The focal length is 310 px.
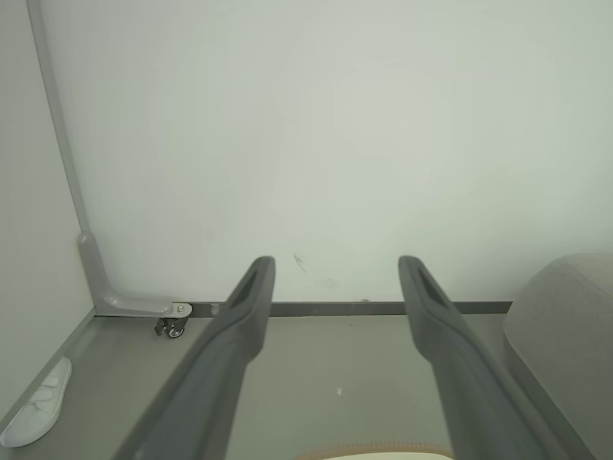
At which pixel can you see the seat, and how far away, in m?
(586, 319), 0.470 m

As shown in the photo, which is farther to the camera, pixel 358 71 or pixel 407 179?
pixel 407 179

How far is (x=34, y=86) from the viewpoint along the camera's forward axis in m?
0.53

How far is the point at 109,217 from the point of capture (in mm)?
699

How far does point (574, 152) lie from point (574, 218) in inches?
7.76

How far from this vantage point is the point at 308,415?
1.997 feet

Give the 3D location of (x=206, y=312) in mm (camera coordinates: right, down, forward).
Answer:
(-250, 211, 830)

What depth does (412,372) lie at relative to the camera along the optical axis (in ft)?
2.29

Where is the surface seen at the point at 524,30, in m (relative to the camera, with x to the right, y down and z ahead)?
(0.417, -0.384, 0.530)

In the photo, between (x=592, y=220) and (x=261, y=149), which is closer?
(x=261, y=149)

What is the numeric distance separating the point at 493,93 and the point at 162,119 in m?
0.66

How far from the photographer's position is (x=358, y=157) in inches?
25.65

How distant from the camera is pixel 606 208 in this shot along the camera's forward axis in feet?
2.37

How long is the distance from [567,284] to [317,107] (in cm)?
58.1

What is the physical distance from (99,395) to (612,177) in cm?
125.1

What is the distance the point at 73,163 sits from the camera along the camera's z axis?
0.64m

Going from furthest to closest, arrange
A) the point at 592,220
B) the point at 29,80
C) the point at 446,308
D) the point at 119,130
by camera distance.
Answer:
the point at 592,220
the point at 119,130
the point at 29,80
the point at 446,308

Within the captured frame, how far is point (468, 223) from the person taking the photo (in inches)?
29.03
